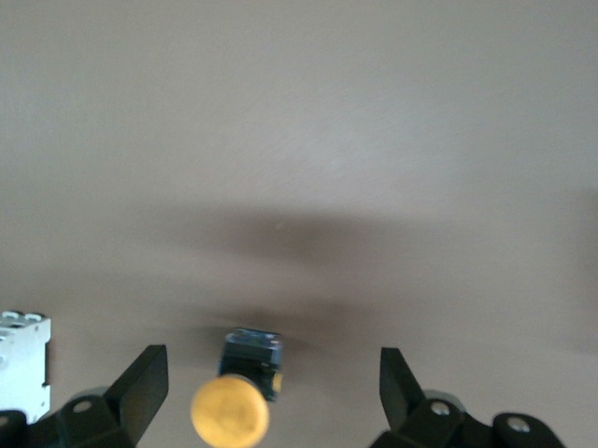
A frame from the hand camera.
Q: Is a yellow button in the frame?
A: yes
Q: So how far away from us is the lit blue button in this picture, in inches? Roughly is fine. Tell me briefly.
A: I don't see any lit blue button in this image.
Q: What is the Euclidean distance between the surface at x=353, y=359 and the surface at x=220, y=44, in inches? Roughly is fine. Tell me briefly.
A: The Euclidean distance from the surface at x=353, y=359 to the surface at x=220, y=44 measures 9 inches.
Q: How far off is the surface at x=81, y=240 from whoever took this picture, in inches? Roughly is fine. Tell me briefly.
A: The surface at x=81, y=240 is at a depth of 10 inches.
